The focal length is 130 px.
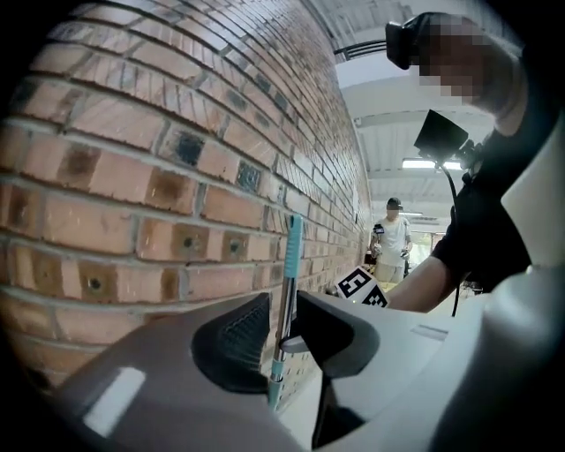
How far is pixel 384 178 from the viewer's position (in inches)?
102.55

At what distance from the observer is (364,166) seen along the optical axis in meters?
1.907

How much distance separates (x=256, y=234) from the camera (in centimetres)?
24.1

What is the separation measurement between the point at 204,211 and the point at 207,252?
5.7 centimetres

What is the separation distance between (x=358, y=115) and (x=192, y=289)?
1875 mm

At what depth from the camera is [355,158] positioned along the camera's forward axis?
1142 mm

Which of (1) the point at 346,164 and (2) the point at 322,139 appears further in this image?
(1) the point at 346,164

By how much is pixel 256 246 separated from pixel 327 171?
0.440 m

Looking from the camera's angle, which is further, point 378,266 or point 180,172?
point 378,266

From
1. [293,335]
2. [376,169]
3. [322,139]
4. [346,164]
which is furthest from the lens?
[376,169]

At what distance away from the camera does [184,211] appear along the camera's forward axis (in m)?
0.145

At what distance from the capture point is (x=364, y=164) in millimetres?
1951

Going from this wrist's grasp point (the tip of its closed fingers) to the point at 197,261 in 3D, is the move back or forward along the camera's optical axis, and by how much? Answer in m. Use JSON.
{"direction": "forward", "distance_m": 0.050}

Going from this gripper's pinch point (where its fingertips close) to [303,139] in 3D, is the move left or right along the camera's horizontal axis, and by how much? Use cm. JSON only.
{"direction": "right", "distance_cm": 5.6}

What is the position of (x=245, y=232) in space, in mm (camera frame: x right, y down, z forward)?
(-61, 11, 222)

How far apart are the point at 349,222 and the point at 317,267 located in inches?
22.72

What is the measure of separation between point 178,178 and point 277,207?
0.190 metres

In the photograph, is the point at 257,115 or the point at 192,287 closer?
the point at 192,287

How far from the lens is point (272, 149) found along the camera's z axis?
0.847ft

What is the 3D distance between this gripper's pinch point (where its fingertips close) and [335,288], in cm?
15.9

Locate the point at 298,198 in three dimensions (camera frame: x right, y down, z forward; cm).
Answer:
(4.5, -7.5, 34.8)

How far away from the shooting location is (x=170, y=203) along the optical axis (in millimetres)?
131

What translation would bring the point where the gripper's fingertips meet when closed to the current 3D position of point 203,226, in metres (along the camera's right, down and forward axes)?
(-0.115, -0.053, 0.056)

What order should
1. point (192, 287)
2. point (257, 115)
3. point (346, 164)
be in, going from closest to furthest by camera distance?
1. point (192, 287)
2. point (257, 115)
3. point (346, 164)

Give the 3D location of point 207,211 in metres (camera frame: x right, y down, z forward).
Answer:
(-0.103, -0.020, 0.168)

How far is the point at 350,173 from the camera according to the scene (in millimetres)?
929

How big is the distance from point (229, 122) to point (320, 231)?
0.417 m
